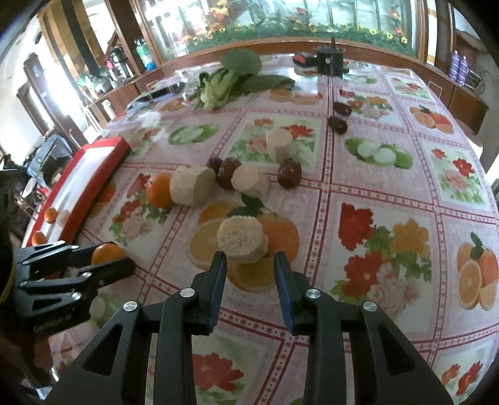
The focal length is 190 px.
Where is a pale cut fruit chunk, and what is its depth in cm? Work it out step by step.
Position in the image: (248, 180)
Endpoints: (233, 172), (268, 189)
Size in pixels = sqrt((268 - 233)^2 + (189 - 172)^2) = 39 px
Physical size: about 3.2 cm
Depth = focal length * physical size / size in pixels = 190 * 3.2 / 39 = 15.6 cm
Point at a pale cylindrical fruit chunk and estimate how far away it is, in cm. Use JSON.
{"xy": [279, 140], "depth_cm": 16.3}
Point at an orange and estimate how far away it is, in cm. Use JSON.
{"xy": [108, 252], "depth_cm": 13.2}
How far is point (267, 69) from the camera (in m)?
0.360
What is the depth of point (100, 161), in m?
0.284
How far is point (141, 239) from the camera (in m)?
0.167
